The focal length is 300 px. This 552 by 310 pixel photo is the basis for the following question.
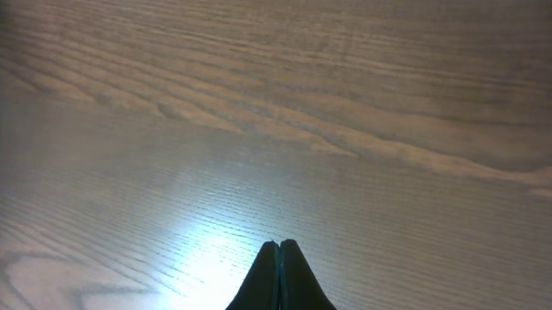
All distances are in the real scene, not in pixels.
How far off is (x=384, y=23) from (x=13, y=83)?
0.428m

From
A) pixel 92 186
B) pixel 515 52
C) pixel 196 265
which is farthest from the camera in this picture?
pixel 92 186

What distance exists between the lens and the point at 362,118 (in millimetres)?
268

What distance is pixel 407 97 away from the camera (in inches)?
10.23

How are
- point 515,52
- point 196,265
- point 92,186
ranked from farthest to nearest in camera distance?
point 92,186, point 196,265, point 515,52

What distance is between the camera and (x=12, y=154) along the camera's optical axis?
13.95 inches

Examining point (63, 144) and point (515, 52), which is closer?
point (515, 52)

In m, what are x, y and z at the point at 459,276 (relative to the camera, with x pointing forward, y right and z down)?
(0.247, 0.154, 0.102)

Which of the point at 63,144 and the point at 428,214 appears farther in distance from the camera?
the point at 63,144

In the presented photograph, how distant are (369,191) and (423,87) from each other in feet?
0.336

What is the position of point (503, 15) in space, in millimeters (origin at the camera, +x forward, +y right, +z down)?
(245, 190, -117)

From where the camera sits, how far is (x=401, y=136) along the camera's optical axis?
0.853 ft

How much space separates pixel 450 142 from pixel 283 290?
0.781 ft

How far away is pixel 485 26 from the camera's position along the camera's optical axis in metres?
0.248

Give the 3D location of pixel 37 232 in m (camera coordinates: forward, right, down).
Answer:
(0.343, -0.278, 0.091)

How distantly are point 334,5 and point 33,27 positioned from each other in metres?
0.355

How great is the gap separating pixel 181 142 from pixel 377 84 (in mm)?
199

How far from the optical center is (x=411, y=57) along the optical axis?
0.260 meters

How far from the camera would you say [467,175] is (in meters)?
0.248

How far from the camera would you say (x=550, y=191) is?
23.5cm

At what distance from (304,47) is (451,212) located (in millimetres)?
196

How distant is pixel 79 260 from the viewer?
33.0 cm
